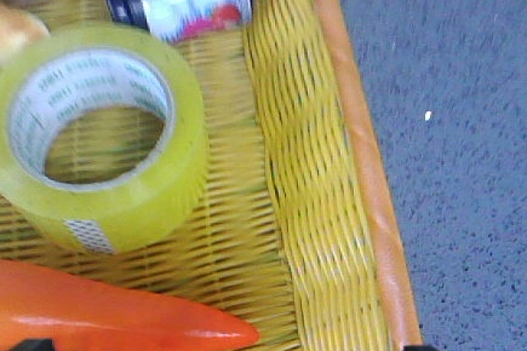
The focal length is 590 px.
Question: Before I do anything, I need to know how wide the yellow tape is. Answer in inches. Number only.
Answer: 4.6

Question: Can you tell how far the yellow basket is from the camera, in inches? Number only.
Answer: 11.9

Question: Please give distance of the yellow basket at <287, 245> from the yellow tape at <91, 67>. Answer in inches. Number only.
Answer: 5.4

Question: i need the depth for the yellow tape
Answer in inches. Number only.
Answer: 12.3

